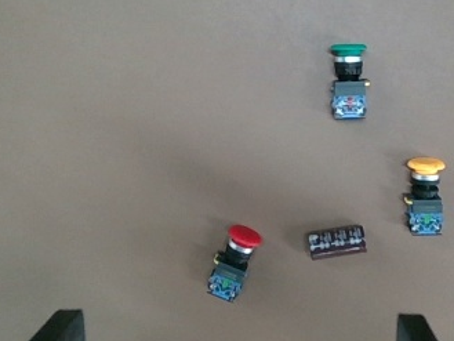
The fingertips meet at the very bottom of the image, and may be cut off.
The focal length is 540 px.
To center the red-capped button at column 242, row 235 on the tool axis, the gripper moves 0.027 m to the left and 0.100 m down.
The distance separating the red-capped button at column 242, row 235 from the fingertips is 0.424 m.
